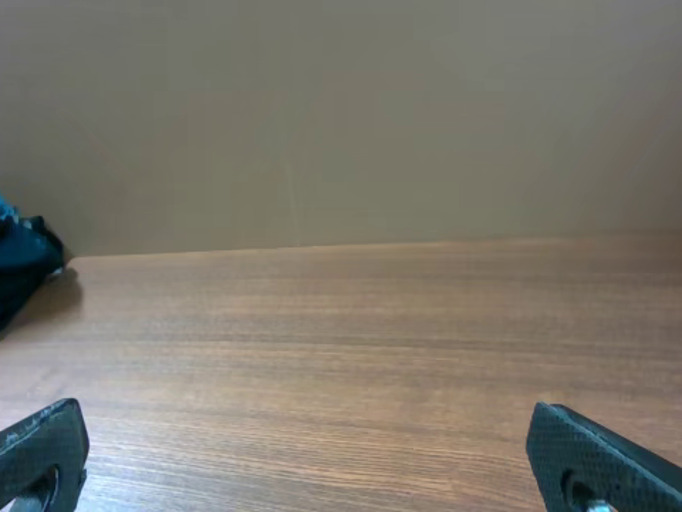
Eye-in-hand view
From where the picture was taken, point <341, 169> is about 60.2 centimeters away.
From where the picture was taken, point <411, 300> is about 49.8 centimeters away.
From where the picture was taken, point <563, 428> is about 8.6 centimeters away.
From where the picture was taken, point <654, 330> is about 40.4 centimeters away.
From where the picture was taken, point <118, 445> is about 35.8 centimeters away.
From where the picture was taken, point <83, 80> is about 61.0 centimeters away.
